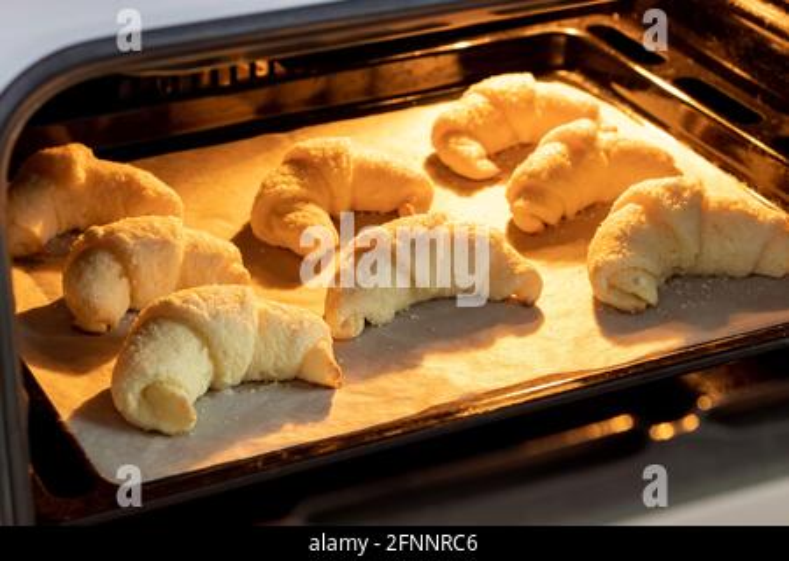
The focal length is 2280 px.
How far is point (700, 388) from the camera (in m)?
1.030
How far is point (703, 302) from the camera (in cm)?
108.7
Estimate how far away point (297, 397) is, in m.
1.002
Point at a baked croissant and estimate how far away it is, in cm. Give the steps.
Pixel: (214, 353)
Endpoints: (113, 376), (326, 326)
Apparent size = sqrt((326 - 113)**2 + (376 - 326)**2) = 219 px
Actual size ~ 9.5 cm
Depth = focal length * actual size / apparent size = 2280 * 9.5 / 219 = 98.9 cm
